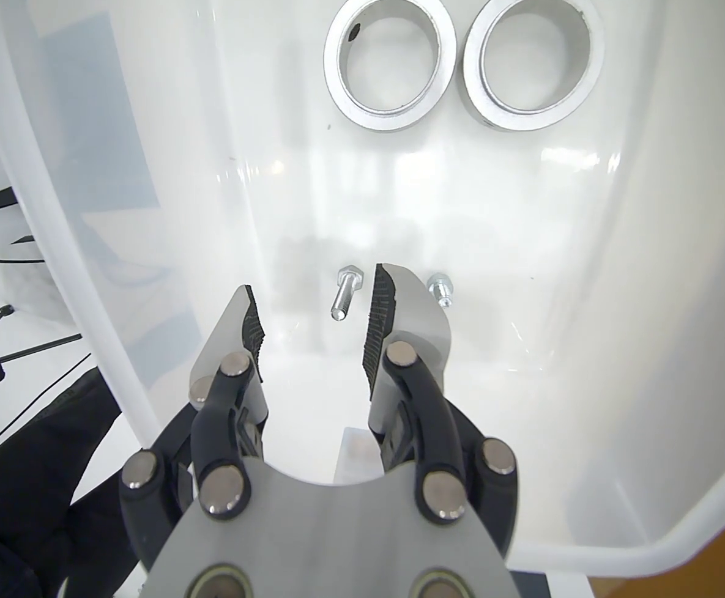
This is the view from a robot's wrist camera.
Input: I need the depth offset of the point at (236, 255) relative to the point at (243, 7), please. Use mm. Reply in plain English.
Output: The camera's distance to the point at (236, 255) is greater than its distance to the point at (243, 7) by 59 millimeters.
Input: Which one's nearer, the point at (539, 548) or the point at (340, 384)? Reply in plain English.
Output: Between the point at (539, 548) and the point at (340, 384), the lens is nearest to the point at (539, 548).
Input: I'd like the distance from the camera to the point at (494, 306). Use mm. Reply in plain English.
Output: The point at (494, 306) appears at a camera distance of 165 millimeters.
